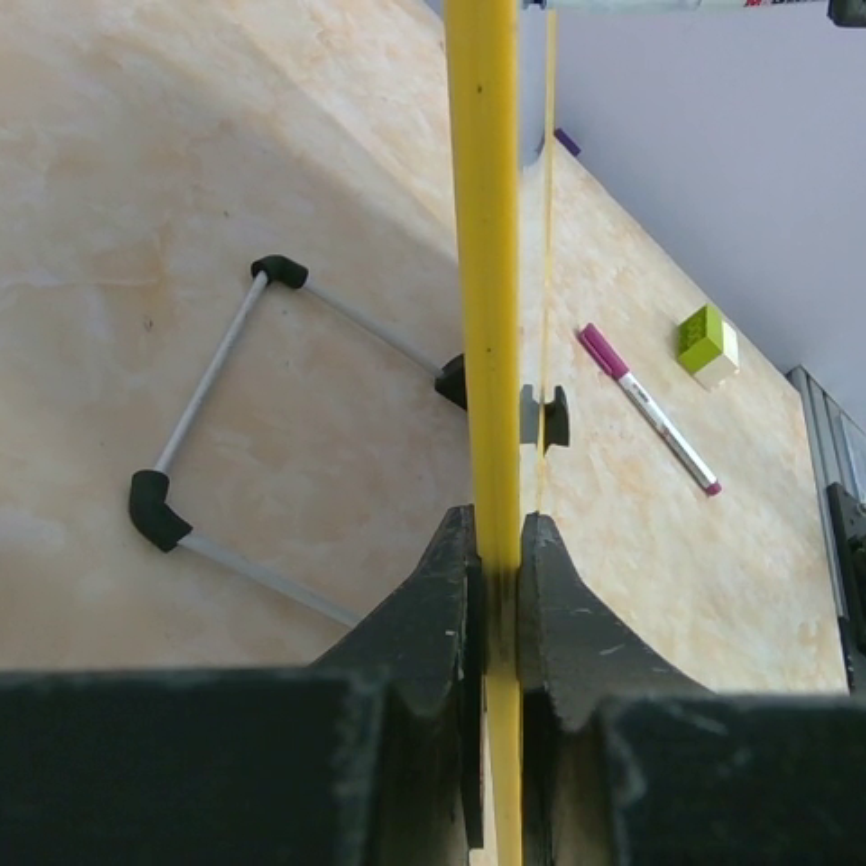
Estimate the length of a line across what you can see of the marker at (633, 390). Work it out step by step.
Actual size ≈ 14.3 cm
Edges: (583, 328), (717, 494)
Apparent size = √((717 - 583)² + (494 - 328)²) = 213 px
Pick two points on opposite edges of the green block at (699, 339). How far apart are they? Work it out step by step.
Actual size ≈ 5.1 cm
Edges: (676, 356), (724, 322)
Apparent size = √((724 - 676)² + (356 - 322)²) = 59 px
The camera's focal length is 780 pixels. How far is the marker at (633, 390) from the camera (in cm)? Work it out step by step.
Distance = focal length · actual size / apparent size = 780 · 14.3 / 213 = 52.4 cm
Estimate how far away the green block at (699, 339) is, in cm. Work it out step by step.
Distance = focal length · actual size / apparent size = 780 · 5.1 / 59 = 67.4 cm
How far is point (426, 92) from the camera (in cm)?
58.6
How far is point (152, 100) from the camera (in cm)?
35.4
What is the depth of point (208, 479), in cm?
25.9
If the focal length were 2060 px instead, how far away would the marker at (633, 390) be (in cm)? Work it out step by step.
Distance = focal length · actual size / apparent size = 2060 · 14.3 / 213 = 138.3 cm
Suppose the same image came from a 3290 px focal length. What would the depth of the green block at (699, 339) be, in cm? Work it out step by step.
Distance = focal length · actual size / apparent size = 3290 · 5.1 / 59 = 284.4 cm
